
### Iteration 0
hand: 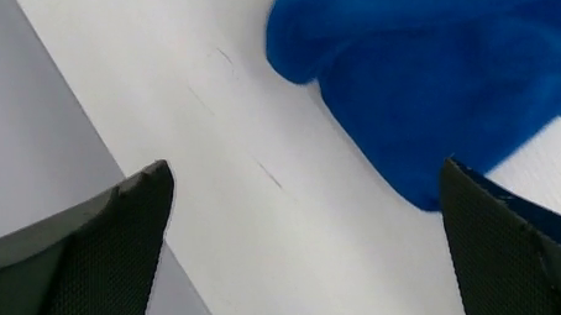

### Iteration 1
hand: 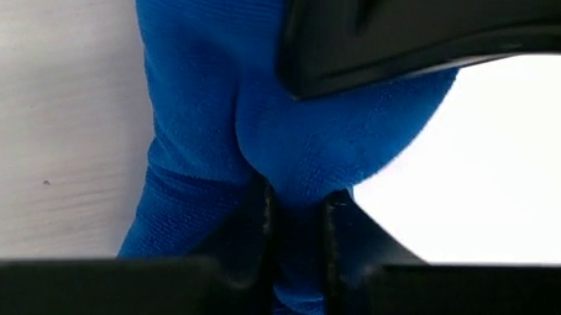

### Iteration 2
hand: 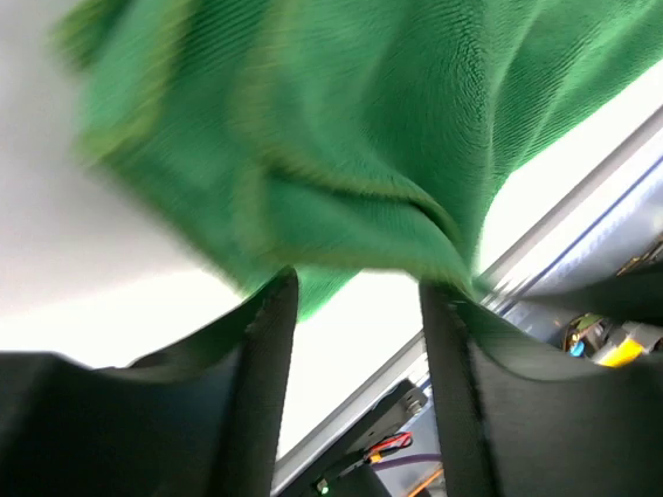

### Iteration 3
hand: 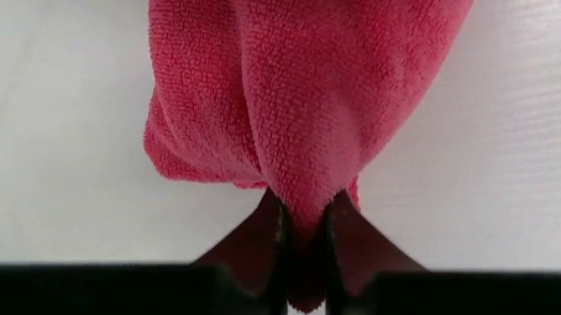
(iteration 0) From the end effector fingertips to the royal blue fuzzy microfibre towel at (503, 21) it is 16.9 centimeters.
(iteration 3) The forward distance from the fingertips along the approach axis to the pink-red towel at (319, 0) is 1.2 centimeters.
